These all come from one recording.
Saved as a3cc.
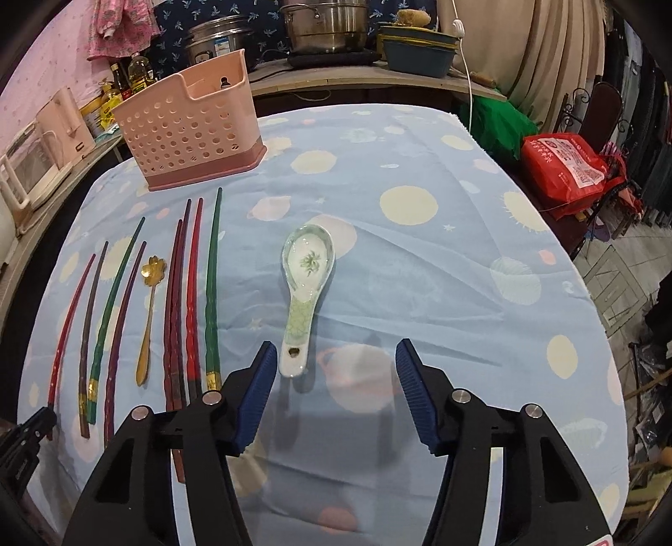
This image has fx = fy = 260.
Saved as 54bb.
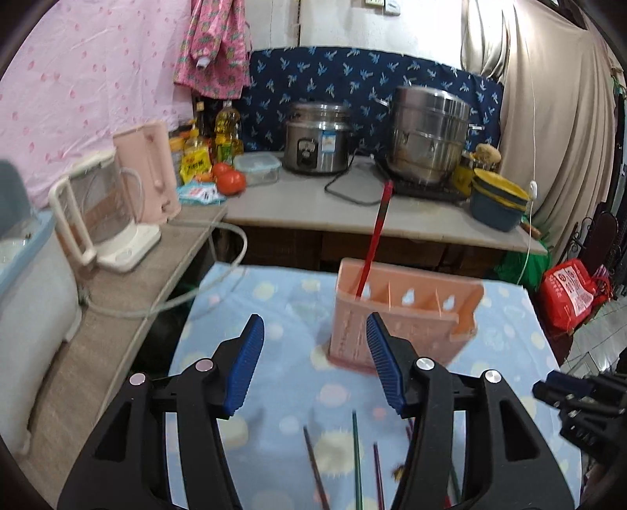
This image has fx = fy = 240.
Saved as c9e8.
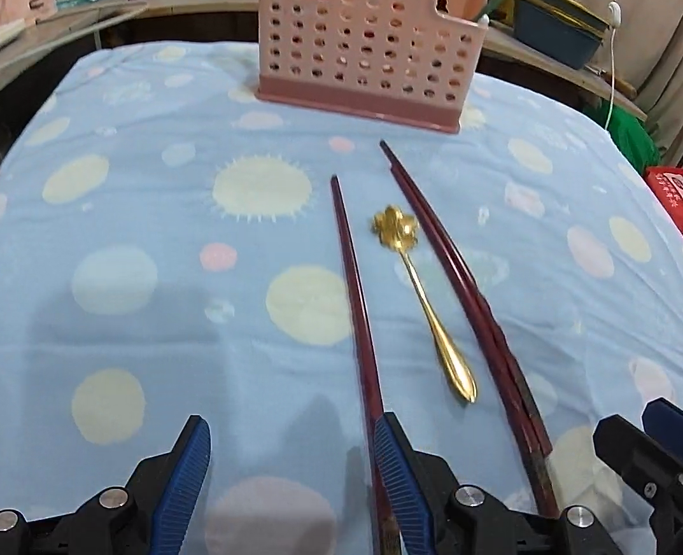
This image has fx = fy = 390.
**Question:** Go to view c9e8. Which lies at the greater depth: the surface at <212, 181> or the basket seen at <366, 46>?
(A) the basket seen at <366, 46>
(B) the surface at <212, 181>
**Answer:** A

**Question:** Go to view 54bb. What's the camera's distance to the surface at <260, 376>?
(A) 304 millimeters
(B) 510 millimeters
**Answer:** A

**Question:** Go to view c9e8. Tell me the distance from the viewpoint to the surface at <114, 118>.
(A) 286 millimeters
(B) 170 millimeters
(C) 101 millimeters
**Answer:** A

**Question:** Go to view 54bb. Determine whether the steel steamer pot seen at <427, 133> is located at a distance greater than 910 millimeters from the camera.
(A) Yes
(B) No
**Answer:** B

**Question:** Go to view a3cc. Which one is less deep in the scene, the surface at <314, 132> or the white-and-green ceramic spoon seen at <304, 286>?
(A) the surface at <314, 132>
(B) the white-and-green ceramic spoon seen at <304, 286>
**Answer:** B

